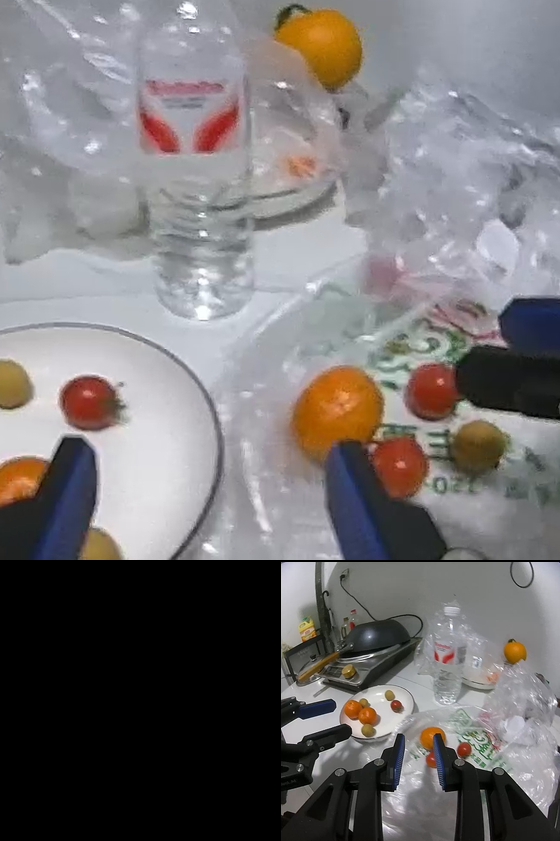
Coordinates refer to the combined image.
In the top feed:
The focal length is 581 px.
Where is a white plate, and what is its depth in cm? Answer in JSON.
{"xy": [182, 399], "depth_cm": 27.4}
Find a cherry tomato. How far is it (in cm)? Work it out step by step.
Position in the image: (90, 401)
Opposite edges: (62, 414), (118, 392)
Span in pixels = √((118 - 62)² + (414 - 392)²) = 60 px
True span ≈ 2.9 cm
Depth = focal length × true span / span in pixels = 581 × 2.9 / 60 = 28.1 cm
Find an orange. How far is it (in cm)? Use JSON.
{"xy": [319, 46], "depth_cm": 53.8}
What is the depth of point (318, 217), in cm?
46.9
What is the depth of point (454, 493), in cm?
24.5
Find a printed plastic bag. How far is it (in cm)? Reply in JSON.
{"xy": [514, 484], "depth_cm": 24.5}
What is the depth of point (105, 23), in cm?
33.4
